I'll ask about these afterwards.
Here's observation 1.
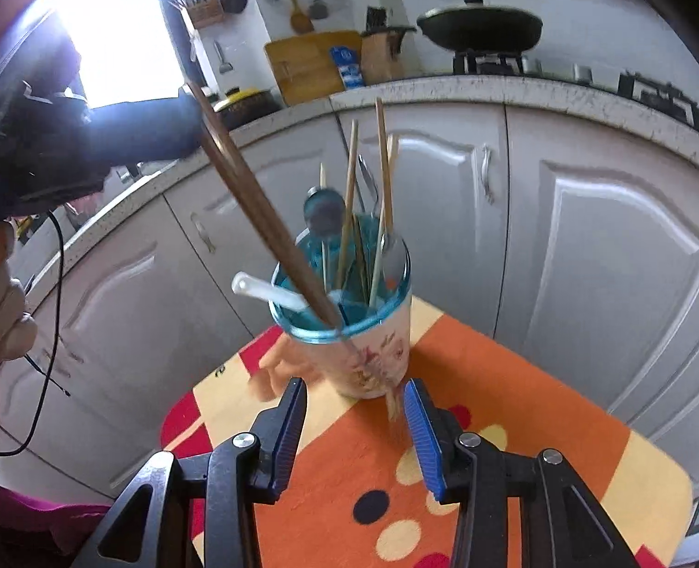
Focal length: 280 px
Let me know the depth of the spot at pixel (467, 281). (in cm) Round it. 65 cm
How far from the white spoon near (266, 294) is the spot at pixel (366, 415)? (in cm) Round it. 15 cm
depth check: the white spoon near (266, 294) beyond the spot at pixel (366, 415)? no
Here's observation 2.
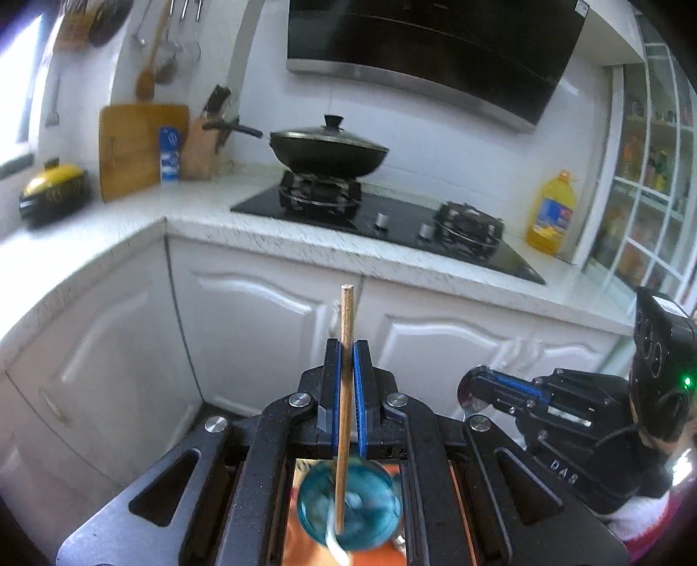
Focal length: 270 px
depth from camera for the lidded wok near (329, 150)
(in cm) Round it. 54 cm
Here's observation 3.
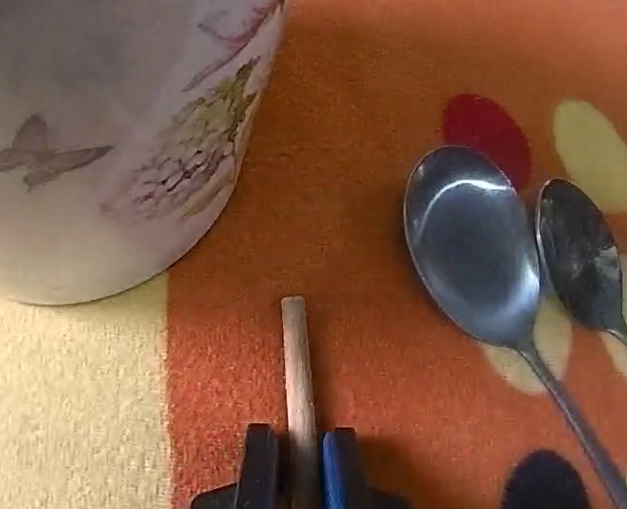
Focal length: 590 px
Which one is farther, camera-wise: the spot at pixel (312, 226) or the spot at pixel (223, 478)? the spot at pixel (312, 226)
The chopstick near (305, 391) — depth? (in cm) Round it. 12 cm
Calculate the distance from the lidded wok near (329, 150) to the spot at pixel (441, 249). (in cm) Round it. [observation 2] 33 cm
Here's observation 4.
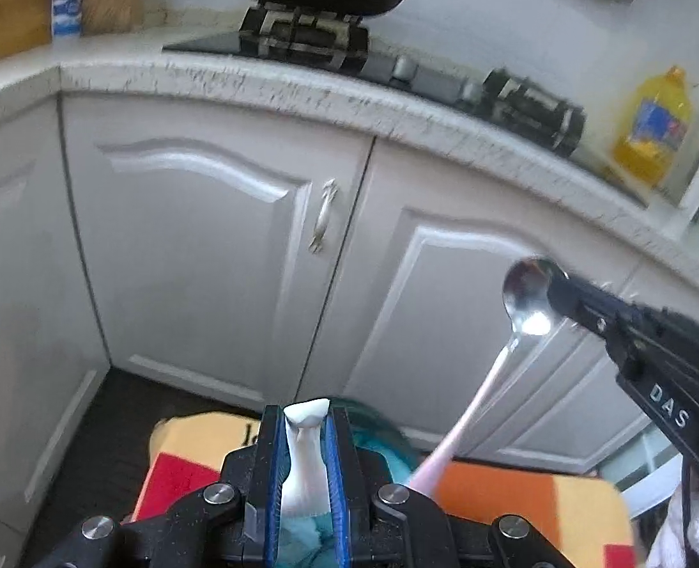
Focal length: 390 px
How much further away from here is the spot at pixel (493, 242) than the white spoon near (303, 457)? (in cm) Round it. 40 cm
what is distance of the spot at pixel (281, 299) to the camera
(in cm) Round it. 62 cm
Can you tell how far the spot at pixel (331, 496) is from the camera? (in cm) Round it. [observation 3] 9 cm
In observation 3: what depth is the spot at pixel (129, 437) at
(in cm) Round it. 11 cm
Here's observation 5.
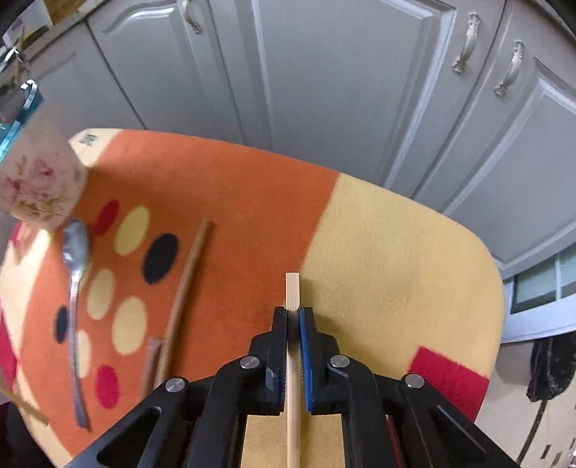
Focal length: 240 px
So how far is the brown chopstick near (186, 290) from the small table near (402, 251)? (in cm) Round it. 14 cm
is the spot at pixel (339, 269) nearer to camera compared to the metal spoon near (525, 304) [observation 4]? no
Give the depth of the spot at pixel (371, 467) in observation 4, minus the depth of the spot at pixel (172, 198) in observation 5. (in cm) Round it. -8 cm
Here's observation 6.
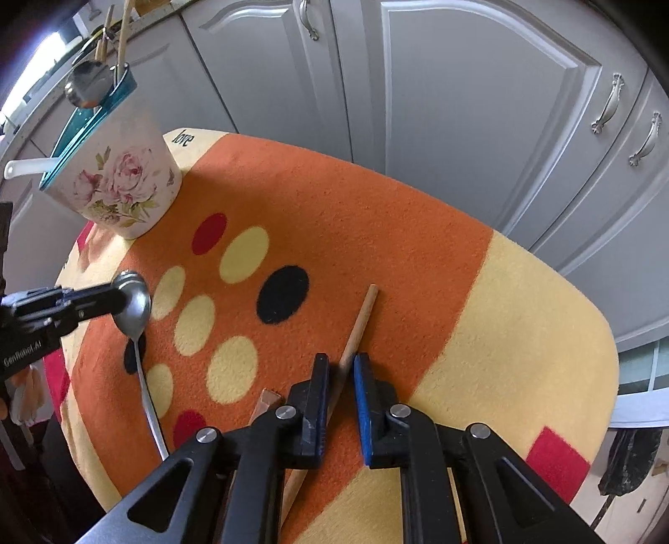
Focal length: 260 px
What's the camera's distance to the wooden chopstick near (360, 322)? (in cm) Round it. 13 cm
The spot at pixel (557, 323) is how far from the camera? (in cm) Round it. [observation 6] 11 cm
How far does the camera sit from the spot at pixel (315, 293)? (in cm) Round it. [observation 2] 53 cm
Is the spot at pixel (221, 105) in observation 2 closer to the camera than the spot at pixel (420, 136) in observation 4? no
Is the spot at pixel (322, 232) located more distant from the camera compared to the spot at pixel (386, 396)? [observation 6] yes
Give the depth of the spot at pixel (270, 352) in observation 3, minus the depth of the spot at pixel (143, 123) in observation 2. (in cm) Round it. -39 cm
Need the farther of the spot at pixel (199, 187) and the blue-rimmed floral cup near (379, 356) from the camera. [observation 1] the spot at pixel (199, 187)
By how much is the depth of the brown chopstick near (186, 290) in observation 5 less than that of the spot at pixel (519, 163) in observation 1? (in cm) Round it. 24 cm
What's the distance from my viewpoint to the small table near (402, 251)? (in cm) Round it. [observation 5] 14 cm
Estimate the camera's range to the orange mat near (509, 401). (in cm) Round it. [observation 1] 22 cm
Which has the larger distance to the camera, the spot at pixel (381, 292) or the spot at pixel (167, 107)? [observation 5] the spot at pixel (167, 107)
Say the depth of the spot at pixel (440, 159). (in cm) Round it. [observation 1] 51 cm
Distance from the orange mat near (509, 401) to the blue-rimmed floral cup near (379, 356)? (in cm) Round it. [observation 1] 14 cm
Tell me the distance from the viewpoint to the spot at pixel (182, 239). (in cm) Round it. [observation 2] 50 cm
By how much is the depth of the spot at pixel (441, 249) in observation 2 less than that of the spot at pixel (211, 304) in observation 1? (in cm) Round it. 12 cm
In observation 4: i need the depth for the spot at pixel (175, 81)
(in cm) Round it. 39 cm
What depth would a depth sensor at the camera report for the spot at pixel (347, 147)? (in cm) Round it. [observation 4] 45 cm
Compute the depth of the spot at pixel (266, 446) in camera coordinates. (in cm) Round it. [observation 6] 6 cm
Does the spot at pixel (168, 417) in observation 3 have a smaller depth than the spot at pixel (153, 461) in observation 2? yes
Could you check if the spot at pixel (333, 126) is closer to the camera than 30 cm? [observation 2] no
